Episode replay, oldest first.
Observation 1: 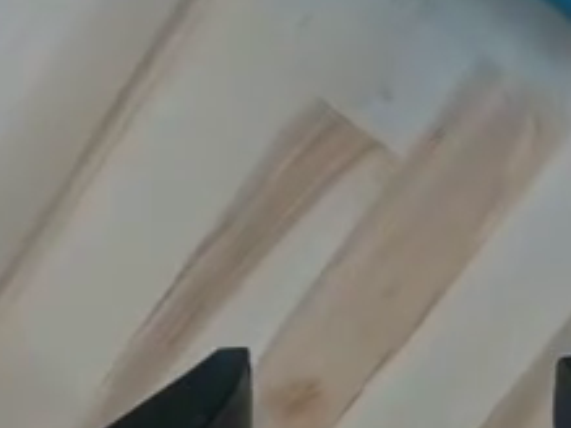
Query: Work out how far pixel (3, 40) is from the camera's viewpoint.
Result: 32.6 centimetres.
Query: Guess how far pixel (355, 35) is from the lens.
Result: 31.5 centimetres.
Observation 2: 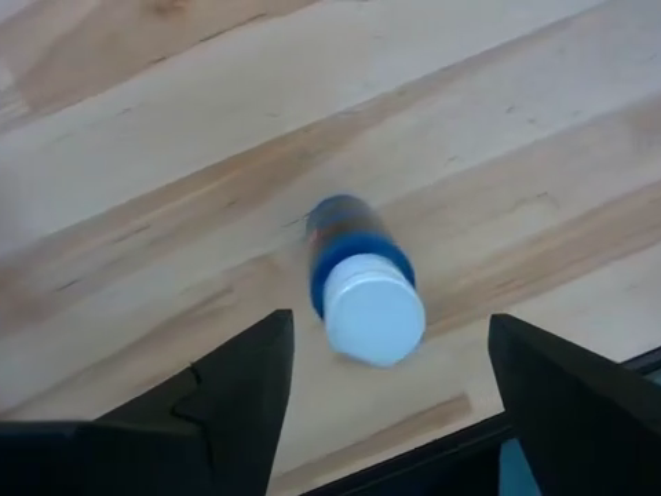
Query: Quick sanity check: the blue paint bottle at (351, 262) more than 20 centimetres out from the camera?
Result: No.
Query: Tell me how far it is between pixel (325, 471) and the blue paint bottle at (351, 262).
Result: 17.3 centimetres.
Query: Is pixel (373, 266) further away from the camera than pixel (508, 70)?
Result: No.
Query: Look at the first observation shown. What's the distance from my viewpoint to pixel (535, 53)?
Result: 31.0 centimetres.
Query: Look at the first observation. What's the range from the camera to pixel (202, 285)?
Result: 33.3 centimetres.
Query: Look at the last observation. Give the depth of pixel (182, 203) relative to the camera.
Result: 20.4 centimetres.
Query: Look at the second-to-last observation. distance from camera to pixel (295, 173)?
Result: 32.4 centimetres.
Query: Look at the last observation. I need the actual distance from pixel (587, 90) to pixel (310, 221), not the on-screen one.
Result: 14.2 centimetres.
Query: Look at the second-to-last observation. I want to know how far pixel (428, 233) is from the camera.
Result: 32.3 centimetres.
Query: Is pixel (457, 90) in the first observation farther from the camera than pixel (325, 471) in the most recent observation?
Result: Yes.
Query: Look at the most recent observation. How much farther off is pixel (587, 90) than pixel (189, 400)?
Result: 13.5 centimetres.
